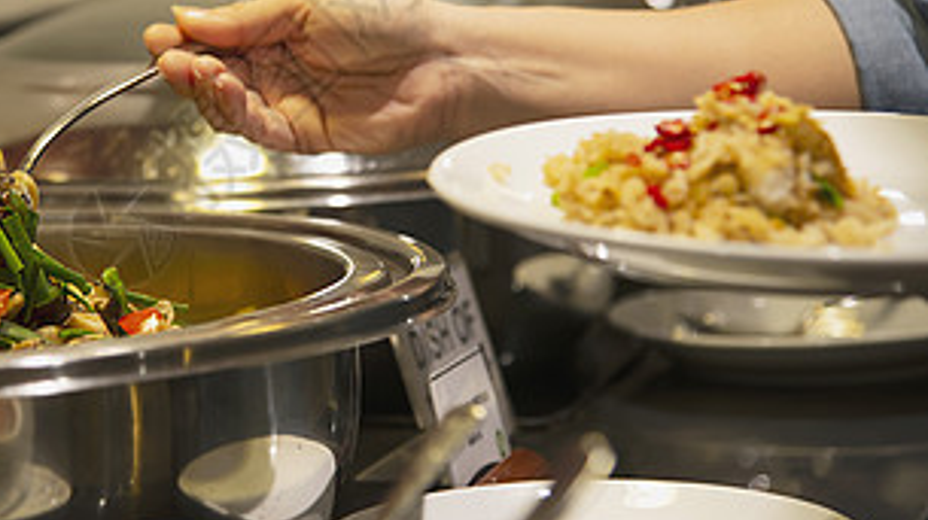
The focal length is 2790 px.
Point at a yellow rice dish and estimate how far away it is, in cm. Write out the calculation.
Position in the image: (725, 177)
Edge pixels: (546, 165), (893, 205)
Size in pixels = √((893 − 546)² + (205 − 165)²) = 349 px
Physical size ≈ 16.0 cm
Depth = focal length × physical size ÷ size in pixels = 2790 × 16.0 ÷ 349 = 127.9 cm
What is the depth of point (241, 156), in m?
1.56
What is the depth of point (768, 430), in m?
1.64
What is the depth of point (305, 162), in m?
1.56
